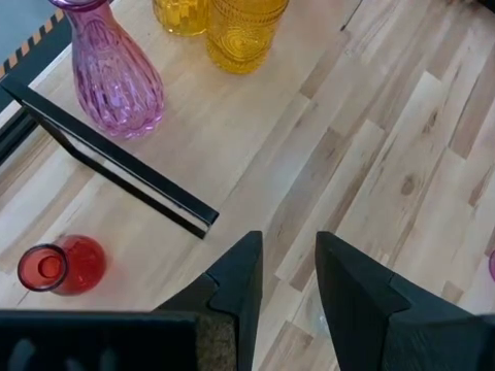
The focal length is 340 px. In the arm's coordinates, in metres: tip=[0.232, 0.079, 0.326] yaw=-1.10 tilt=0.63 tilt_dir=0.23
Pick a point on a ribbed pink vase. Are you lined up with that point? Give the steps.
Ribbed pink vase: at (114, 73)
Going straight down, the gripper lands at: (227, 268)
Error right in the image ~ -0.096 m
Error up in the image ~ 0.126 m
Image right, in the arm's axes = (cos(yaw), sin(yaw)) = (cos(-1.10), sin(-1.10)) = (0.454, -0.891)
Image up, in the arm's axes = (-sin(yaw), cos(yaw)) = (0.891, 0.454)
Move = error right * image right + error up * image up = -0.096 * (0.454, -0.891) + 0.126 * (0.891, 0.454) = (0.069, 0.143) m
Goal = tip + move = (0.232, 0.079) + (0.069, 0.143) = (0.301, 0.222) m
Length of the move = sqrt(0.069**2 + 0.143**2) = 0.159 m
Lined up (within 0.02 m)? 0.159 >= 0.02, so no
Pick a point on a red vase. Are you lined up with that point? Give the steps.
Red vase: at (62, 264)
Going straight down, the gripper lands at: (227, 268)
Error right in the image ~ -0.161 m
Error up in the image ~ 0.000 m
Image right, in the arm's axes = (cos(yaw), sin(yaw)) = (cos(-1.10), sin(-1.10)) = (0.454, -0.891)
Image up, in the arm's axes = (-sin(yaw), cos(yaw)) = (0.891, 0.454)
Move = error right * image right + error up * image up = -0.161 * (0.454, -0.891) + 0.000 * (0.891, 0.454) = (-0.073, 0.143) m
Goal = tip + move = (0.232, 0.079) + (-0.073, 0.143) = (0.159, 0.222) m
Length of the move = sqrt((-0.073)**2 + 0.143**2) = 0.161 m
Lined up (within 0.02 m)? 0.161 >= 0.02, so no
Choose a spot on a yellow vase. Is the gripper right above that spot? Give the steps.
Yellow vase: at (243, 20)
Going straight down, the gripper lands at: (227, 268)
Error right in the image ~ -0.008 m, after correcting for the viewing angle (in raw pixels, the point is right of the landing spot)
Error up in the image ~ 0.181 m
Image right, in the arm's axes = (cos(yaw), sin(yaw)) = (cos(-1.10), sin(-1.10)) = (0.454, -0.891)
Image up, in the arm's axes = (-sin(yaw), cos(yaw)) = (0.891, 0.454)
Move = error right * image right + error up * image up = -0.008 * (0.454, -0.891) + 0.181 * (0.891, 0.454) = (0.158, 0.089) m
Goal = tip + move = (0.232, 0.079) + (0.158, 0.089) = (0.390, 0.168) m
Length of the move = sqrt(0.158**2 + 0.089**2) = 0.181 m
Lined up (within 0.02 m)? 0.181 >= 0.02, so no
